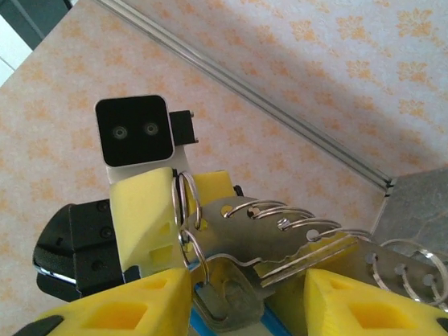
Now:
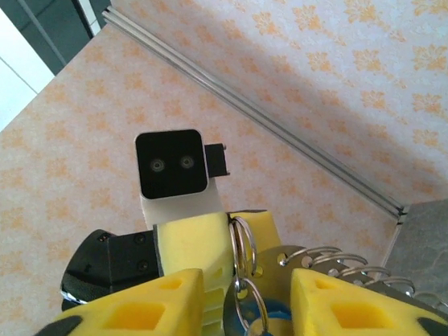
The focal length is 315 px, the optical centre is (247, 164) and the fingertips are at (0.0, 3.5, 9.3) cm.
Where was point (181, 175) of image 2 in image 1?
[145, 142]
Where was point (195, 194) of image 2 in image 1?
[160, 161]
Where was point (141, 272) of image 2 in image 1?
[104, 238]
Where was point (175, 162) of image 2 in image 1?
[139, 129]
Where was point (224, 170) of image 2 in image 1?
[191, 137]
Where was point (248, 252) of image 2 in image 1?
[192, 205]
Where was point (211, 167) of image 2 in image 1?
[178, 135]
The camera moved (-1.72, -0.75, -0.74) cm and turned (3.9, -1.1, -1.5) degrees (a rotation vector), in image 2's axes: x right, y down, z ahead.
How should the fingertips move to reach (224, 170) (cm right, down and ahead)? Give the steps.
In image 1: (191, 137)
Lens distortion: small
Without the rotation = (191, 137) rotated by (-3.9, 1.1, 1.5) degrees = (198, 157)
Disparity in x = 198 - 224 = -26 px
Pixels from centre = 198 - 247 = -49 px
Depth = (focal length · move right - pixels from centre · move ahead) / disparity = (315 · (-1.72) - (-49) · (-0.74)) / (-26) = (-541.8 - 36.26) / (-26) = -578.06 / (-26) = 22.2 cm
Right of the camera = (x - centre x) · depth / focal length = (224 - 247) · 22.2 / 315 = -1.6 cm
Down from the camera = (y - centre y) · depth / focal length = (170 - 164) · 22.2 / 315 = 0.4 cm
Offset = (right, down, depth) - fingertips = (-1.6, 0.4, 22.2) - (0.0, 3.5, 9.3) = (-1.6, -3.1, 12.9) cm
Between the fingers? no
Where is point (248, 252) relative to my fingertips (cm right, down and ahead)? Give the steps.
In image 1: (192, 205)
Lens distortion: small
Without the rotation = (192, 205) rotated by (-3.9, 1.1, 1.5) degrees = (196, 225)
Disparity in x = 196 - 248 = -52 px
Pixels from centre = 196 - 247 = -51 px
Depth = (focal length · move right - pixels from centre · move ahead) / disparity = (315 · (-1.72) - (-51) · (-0.74)) / (-52) = (-541.8 - 37.74) / (-52) = -579.54 / (-52) = 11.1 cm
Right of the camera = (x - centre x) · depth / focal length = (248 - 247) · 11.1 / 315 = 0.0 cm
Down from the camera = (y - centre y) · depth / focal length = (252 - 164) · 11.1 / 315 = 3.1 cm
Offset = (right, down, depth) - fingertips = (0.0, 3.1, 11.1) - (0.0, 3.5, 9.3) = (0.0, -0.4, 1.8) cm
Between the fingers? no
